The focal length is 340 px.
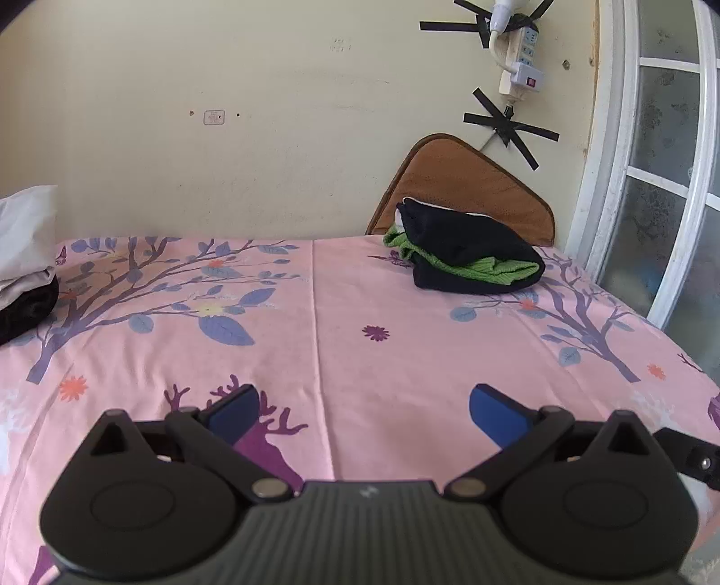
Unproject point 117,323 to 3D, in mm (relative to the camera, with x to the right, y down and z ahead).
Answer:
(-267, 15, 283)

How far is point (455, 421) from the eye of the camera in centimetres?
23.4

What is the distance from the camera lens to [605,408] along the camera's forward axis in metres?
0.25

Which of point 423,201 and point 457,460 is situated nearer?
point 457,460

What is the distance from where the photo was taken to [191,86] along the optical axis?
38.4 cm

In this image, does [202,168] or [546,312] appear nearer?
[546,312]

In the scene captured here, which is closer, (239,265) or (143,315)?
(143,315)

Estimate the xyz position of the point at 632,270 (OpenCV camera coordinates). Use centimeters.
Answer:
(57.4, -8.6, 55.6)

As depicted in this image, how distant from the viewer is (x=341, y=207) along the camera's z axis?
1.795ft

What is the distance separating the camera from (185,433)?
0.08 m

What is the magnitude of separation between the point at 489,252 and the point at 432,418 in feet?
0.82

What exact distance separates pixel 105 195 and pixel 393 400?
0.57 metres

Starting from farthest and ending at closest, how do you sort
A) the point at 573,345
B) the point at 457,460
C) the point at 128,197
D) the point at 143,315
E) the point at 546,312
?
the point at 128,197
the point at 546,312
the point at 573,345
the point at 143,315
the point at 457,460

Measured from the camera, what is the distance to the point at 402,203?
1.654ft

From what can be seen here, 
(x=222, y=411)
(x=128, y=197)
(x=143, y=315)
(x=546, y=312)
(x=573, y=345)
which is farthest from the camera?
(x=128, y=197)

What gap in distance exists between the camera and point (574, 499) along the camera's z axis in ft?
0.16

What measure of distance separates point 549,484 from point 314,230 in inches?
21.51

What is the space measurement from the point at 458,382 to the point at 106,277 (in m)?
0.48

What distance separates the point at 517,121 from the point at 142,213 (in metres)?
0.70

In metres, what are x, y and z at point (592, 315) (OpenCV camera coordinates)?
(0.320, 0.007, 0.400)

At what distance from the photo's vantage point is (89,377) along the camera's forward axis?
0.694 feet

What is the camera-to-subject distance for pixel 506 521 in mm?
47

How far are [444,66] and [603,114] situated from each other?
388 millimetres
